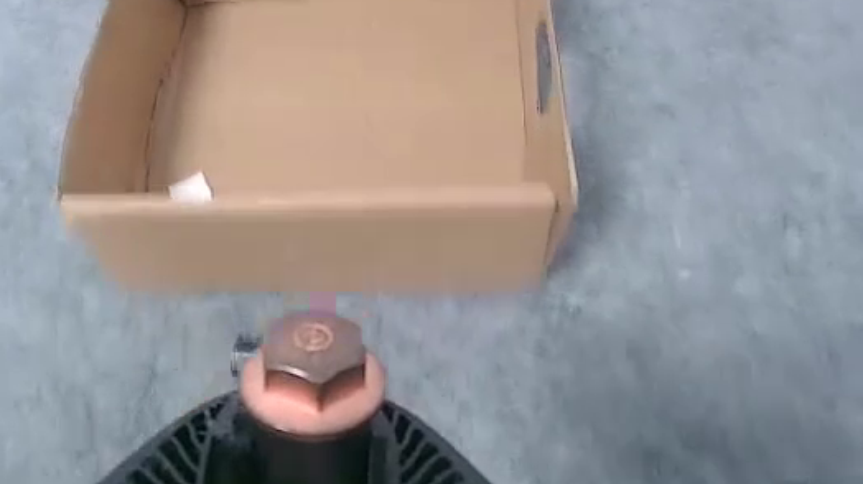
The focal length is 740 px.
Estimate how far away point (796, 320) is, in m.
0.298
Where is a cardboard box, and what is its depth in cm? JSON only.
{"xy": [338, 56], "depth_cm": 39.3}
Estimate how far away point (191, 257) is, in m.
0.299
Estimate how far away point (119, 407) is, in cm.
31.3
